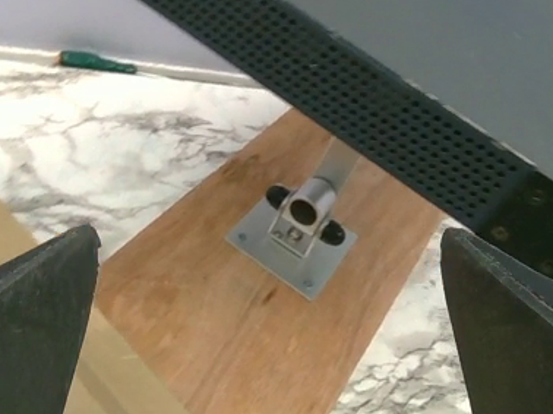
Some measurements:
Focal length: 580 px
What is the separation between the fingertips and the metal stand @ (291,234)? Answer: The metal stand sits 38.6 centimetres from the gripper's fingertips.
